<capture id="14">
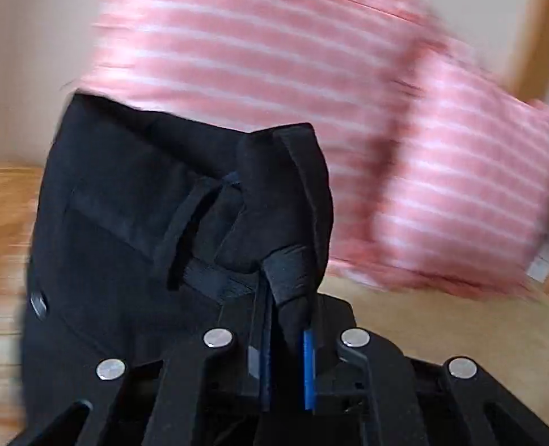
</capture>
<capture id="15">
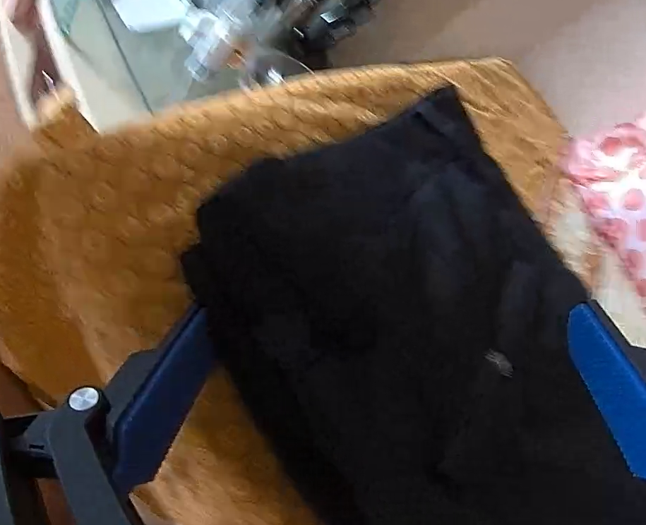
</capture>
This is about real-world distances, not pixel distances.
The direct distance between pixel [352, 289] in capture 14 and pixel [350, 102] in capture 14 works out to 273 mm.
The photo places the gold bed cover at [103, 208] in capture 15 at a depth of 119 mm.
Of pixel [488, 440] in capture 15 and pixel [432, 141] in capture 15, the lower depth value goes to pixel [488, 440] in capture 15.
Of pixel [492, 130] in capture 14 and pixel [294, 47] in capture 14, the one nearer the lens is pixel [294, 47] in capture 14.
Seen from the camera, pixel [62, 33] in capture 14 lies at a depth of 429 mm.
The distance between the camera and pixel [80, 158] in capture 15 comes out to 119 mm.
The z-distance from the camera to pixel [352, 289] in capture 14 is 505 mm.
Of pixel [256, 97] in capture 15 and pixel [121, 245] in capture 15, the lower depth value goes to pixel [121, 245] in capture 15.
